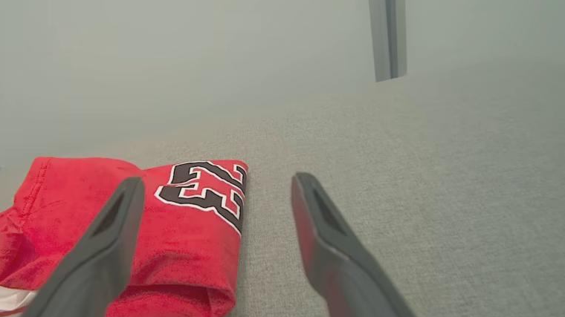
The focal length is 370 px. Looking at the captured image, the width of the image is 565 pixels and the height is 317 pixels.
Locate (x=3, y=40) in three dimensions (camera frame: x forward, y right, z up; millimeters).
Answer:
(677, -583, 251)

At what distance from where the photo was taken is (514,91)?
396mm

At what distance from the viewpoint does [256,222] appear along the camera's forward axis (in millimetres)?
278

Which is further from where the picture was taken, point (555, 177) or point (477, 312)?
point (555, 177)

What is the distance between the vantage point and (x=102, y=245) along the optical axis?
0.242ft

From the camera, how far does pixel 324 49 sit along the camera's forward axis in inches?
29.24

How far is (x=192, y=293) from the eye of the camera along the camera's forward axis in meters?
0.212

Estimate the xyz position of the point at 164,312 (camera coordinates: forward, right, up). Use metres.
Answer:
(0.208, -0.069, -0.091)

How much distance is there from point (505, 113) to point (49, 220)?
1.272 feet

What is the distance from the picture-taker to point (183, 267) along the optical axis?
0.203m

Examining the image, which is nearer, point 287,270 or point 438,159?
point 287,270

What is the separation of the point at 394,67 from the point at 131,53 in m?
0.527

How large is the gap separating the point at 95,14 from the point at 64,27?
7.6 cm

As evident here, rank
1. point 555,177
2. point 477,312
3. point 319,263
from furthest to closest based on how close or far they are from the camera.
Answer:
point 555,177 > point 477,312 > point 319,263

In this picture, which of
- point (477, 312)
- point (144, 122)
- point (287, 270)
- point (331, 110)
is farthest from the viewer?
point (144, 122)

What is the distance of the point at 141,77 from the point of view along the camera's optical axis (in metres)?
0.741

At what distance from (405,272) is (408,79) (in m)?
0.307

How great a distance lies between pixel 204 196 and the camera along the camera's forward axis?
25.2cm

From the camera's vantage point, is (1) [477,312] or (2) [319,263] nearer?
(2) [319,263]

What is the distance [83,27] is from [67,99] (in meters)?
0.171

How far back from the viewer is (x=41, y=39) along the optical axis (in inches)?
26.90

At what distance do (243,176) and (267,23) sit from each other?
19.03 inches

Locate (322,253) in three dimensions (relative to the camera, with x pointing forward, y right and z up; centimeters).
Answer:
(8.6, 0.8, -2.1)
